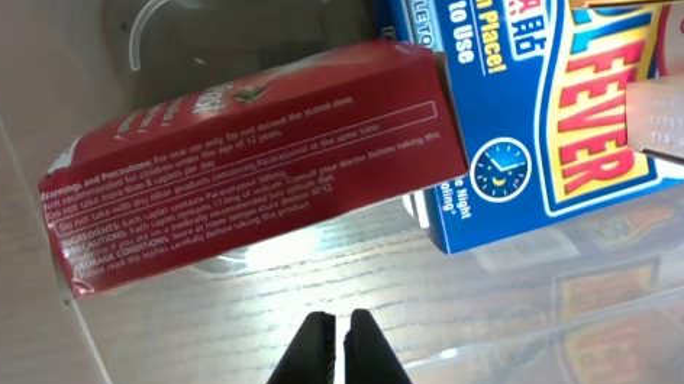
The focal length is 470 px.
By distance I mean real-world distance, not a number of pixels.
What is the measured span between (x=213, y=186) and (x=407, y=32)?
75 mm

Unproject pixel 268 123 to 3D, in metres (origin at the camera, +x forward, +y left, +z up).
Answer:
(0.090, 0.014, 0.013)

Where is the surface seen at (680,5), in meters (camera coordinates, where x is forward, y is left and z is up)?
(0.144, -0.104, 0.058)

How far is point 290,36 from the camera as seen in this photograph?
0.16m

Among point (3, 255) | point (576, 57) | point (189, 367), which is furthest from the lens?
point (189, 367)

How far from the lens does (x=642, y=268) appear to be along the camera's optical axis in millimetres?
209

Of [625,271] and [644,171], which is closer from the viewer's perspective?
[644,171]

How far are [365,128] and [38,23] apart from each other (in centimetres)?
12.5

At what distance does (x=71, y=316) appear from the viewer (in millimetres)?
179

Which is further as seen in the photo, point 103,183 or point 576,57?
point 576,57

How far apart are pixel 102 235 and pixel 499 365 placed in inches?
7.16

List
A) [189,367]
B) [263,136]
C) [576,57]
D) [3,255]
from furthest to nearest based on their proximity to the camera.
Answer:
1. [189,367]
2. [3,255]
3. [576,57]
4. [263,136]

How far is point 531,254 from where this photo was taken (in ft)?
0.65

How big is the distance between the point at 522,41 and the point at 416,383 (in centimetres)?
14.8

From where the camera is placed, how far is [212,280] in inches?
7.20

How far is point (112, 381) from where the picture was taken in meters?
0.19

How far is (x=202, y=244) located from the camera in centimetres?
9.5

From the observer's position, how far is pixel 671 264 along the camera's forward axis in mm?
211

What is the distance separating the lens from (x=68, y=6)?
5.79 inches

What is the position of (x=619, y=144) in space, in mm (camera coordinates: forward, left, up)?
(156, -91, 16)

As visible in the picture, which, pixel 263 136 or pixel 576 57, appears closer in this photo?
pixel 263 136

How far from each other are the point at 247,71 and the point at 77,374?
13.8 cm
